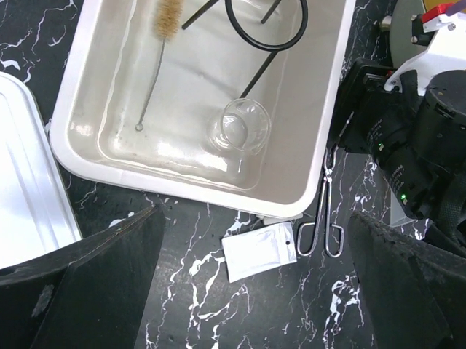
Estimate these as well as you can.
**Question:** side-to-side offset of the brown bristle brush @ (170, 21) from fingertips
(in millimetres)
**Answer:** left by 101

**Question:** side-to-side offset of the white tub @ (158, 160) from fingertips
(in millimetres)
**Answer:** left by 116

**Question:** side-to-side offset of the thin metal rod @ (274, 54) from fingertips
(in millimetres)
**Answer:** right by 17

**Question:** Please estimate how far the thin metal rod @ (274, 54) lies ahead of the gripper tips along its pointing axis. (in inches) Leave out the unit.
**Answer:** 7.9

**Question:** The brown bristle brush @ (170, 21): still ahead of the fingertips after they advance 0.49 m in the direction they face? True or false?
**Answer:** false

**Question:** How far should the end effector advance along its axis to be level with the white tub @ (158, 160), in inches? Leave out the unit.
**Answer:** 6.7

